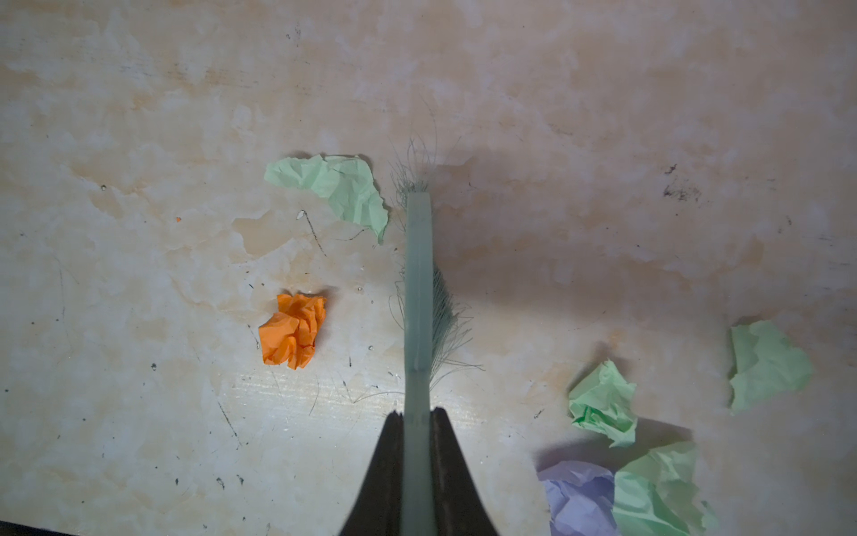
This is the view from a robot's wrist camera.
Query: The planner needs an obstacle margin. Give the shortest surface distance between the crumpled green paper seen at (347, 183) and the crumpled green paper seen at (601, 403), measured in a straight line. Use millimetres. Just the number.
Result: 163
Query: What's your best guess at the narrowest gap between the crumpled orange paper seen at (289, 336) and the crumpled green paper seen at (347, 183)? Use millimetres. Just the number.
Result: 51
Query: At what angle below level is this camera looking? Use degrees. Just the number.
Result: 88
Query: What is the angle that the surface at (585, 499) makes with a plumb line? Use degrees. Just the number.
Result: 68
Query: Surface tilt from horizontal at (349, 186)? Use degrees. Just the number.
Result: 1
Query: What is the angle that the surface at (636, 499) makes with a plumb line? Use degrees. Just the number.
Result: 64
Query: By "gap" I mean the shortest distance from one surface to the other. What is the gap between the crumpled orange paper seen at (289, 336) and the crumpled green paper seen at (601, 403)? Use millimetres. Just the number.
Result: 172
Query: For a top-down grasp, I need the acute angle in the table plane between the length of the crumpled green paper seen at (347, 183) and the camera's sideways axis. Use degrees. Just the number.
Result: 27
